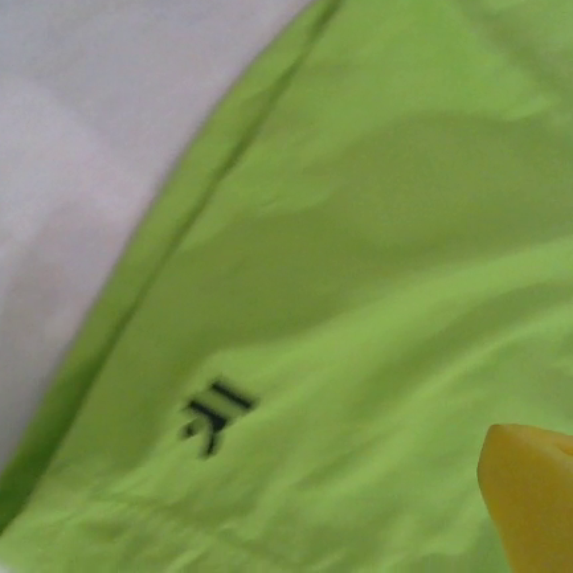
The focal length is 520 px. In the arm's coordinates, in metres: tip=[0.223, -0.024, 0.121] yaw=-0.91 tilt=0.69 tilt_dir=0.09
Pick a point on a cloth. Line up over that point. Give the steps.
Cloth: pixel (387, 262)
Where the gripper would land: (103, 385)
Error right in the image: about 0.126 m
Error up in the image: about 0.048 m
Image right, in the arm's axes = (cos(yaw), sin(yaw)) = (cos(-0.91), sin(-0.91)) = (0.614, -0.790)
Image up, in the arm's axes = (-sin(yaw), cos(yaw)) = (0.790, 0.614)
Move = error right * image right + error up * image up = 0.126 * (0.614, -0.790) + 0.048 * (0.790, 0.614) = (0.115, -0.070) m
New position = tip + move = (0.223, -0.024) + (0.115, -0.070) = (0.338, -0.094) m
Distance to move = sqrt(0.115^2 + (-0.070)^2) = 0.135 m
Already lined up (within 0.02 m)? 0.135 >= 0.02, so no
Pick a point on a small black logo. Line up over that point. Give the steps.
Small black logo: pixel (213, 408)
Where the gripper would land: (103, 385)
Error right in the image: about 0.043 m
Error up in the image: about -0.010 m
Image right, in the arm's axes = (cos(yaw), sin(yaw)) = (cos(-0.91), sin(-0.91)) = (0.614, -0.790)
Image up, in the arm's axes = (-sin(yaw), cos(yaw)) = (0.790, 0.614)
Move = error right * image right + error up * image up = 0.043 * (0.614, -0.790) + (-0.010) * (0.790, 0.614) = (0.019, -0.040) m
New position = tip + move = (0.223, -0.024) + (0.019, -0.040) = (0.242, -0.064) m
Distance to move = sqrt(0.019^2 + (-0.040)^2) = 0.044 m
Already lined up (within 0.02 m)? 0.044 >= 0.02, so no
